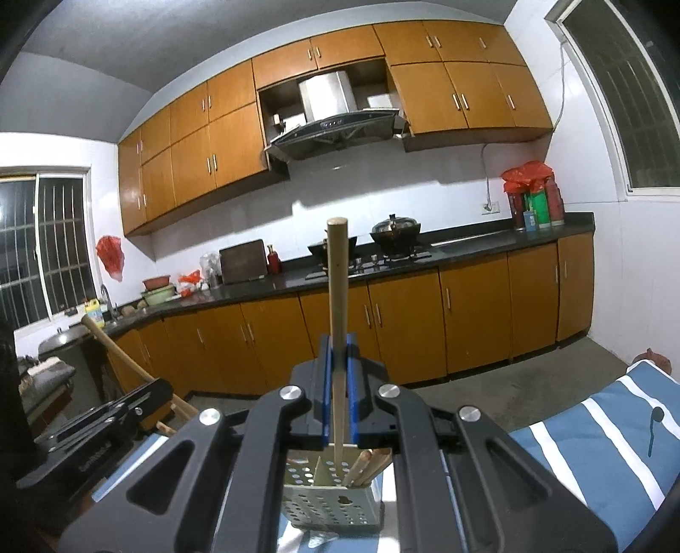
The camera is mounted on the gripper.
[request] What's the camera depth reading for the surface at [275, 79], in meters? Digits only.
[reply] 1.39
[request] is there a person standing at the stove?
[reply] no, nobody is standing at the stove.
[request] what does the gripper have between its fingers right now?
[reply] it's holding a long wooden stick upright.
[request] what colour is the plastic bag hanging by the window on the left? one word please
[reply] red
